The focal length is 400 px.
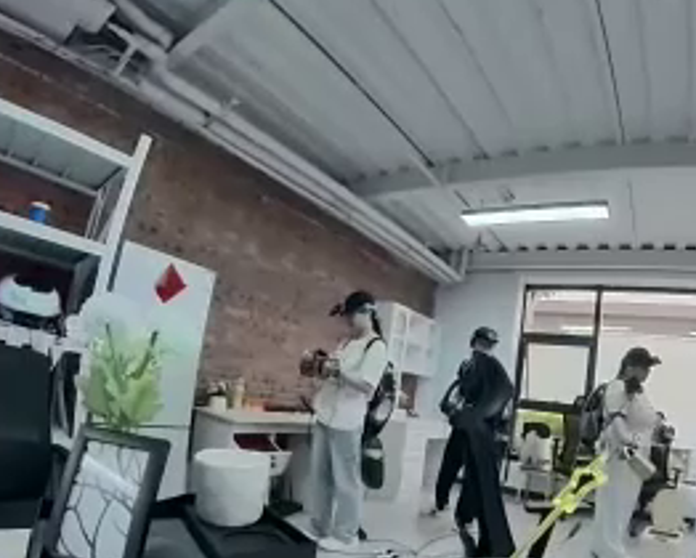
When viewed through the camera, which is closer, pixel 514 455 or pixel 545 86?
pixel 545 86

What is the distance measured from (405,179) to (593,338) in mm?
2613

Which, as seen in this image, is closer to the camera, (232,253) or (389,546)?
(389,546)

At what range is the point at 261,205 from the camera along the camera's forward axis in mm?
3213

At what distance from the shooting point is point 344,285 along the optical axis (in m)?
3.804

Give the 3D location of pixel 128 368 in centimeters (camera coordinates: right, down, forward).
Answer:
(-24.9, 8.9, 44.3)

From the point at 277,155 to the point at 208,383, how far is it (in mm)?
1602

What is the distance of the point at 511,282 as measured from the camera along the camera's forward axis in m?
4.380

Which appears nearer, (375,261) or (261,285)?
(261,285)

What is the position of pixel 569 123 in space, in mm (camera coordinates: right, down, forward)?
(1355, -1074, 2320)

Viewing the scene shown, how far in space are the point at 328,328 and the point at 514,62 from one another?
8.201 ft

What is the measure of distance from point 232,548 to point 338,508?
6.787 ft

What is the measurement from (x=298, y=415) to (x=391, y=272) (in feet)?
6.704

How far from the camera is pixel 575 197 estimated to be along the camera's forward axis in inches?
121.15

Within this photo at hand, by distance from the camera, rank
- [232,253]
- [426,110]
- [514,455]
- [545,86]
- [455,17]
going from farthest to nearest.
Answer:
[514,455]
[232,253]
[426,110]
[545,86]
[455,17]

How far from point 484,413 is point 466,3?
195.2 cm

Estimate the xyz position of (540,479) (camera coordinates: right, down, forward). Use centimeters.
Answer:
(186.9, 199.9, 333.4)

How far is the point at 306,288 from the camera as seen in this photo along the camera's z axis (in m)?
3.461

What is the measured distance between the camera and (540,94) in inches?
86.48

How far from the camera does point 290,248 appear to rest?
338.1 cm

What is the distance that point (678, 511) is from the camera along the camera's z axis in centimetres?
139.9

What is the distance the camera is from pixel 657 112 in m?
1.923

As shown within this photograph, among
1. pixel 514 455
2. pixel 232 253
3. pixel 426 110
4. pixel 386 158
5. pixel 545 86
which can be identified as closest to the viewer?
pixel 545 86
